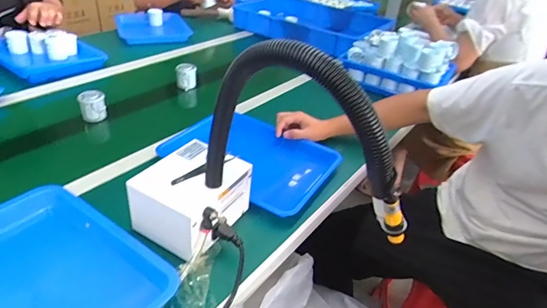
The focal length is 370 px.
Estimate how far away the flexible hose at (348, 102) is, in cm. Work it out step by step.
Edge pixels: (206, 158), (406, 220)
Actual size ≈ 25.1 cm
Size in pixels = √((406 - 206)² + (220 - 158)²) = 209 px
Distance = focal length · actual size / size in pixels = 370 · 25.1 / 209 = 44.4 cm
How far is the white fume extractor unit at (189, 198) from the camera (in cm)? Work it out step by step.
Edge pixels: (141, 235), (238, 158)
Actual size ≈ 20.6 cm
Size in pixels = √((238 - 141)² + (235 - 158)²) = 124 px
Distance = focal length · actual size / size in pixels = 370 · 20.6 / 124 = 61.5 cm
